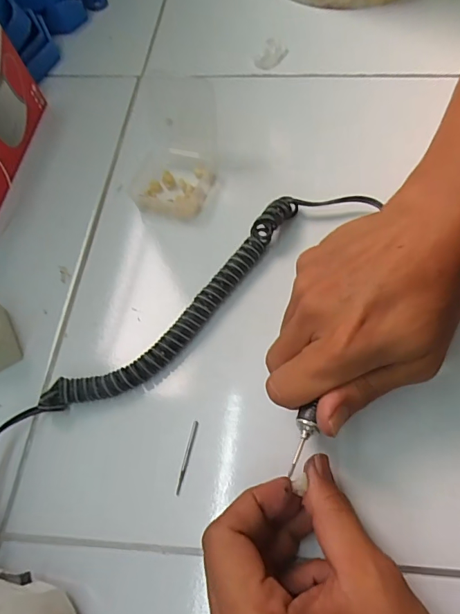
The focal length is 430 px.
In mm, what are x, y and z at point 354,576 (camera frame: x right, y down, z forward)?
(56, 118, 180)

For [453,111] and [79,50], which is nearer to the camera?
[453,111]

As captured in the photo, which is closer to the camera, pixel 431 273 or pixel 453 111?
pixel 431 273

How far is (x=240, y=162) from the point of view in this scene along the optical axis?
0.371 metres

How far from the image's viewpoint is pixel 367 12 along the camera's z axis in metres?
0.458

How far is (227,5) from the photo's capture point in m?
0.623

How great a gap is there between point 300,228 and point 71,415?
20.9cm

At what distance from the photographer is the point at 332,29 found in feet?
1.601

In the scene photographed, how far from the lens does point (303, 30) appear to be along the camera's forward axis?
0.507 metres

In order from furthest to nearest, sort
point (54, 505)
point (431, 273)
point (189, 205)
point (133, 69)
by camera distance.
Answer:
1. point (133, 69)
2. point (189, 205)
3. point (54, 505)
4. point (431, 273)

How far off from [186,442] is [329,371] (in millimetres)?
111

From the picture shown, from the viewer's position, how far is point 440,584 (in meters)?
0.216

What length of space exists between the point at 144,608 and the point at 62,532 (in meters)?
0.065

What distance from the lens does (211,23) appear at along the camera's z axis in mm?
635

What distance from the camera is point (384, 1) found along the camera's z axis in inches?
17.63

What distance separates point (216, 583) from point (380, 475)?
0.115 m

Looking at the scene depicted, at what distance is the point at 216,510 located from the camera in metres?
0.252

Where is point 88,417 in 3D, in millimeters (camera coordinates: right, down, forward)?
(-88, 72, 290)

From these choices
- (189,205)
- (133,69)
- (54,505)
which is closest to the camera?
(54,505)

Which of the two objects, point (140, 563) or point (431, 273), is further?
point (140, 563)

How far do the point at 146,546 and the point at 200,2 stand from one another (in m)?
0.664

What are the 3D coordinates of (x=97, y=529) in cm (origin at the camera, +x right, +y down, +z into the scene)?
(-7.4, 13.1, 25.9)

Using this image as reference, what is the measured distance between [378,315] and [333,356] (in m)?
0.031
